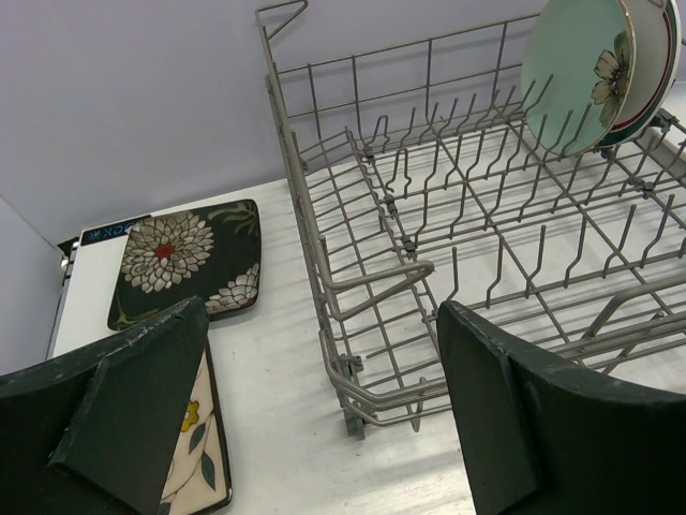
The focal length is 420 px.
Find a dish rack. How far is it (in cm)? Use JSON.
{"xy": [427, 192], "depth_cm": 57.2}
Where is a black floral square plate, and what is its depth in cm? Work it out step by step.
Location: (204, 251)
Opposite edges: (120, 271), (260, 256)
Span in pixels = √((260 − 120)² + (271 − 256)²) = 141 px
True span ≈ 19.4 cm
Distance = focal length × true span / span in pixels = 420 × 19.4 / 141 = 57.8 cm
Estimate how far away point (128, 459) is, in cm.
9.6
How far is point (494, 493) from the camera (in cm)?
9.6
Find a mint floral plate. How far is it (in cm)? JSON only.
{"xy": [582, 40], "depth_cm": 49.9}
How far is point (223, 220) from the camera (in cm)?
60.8
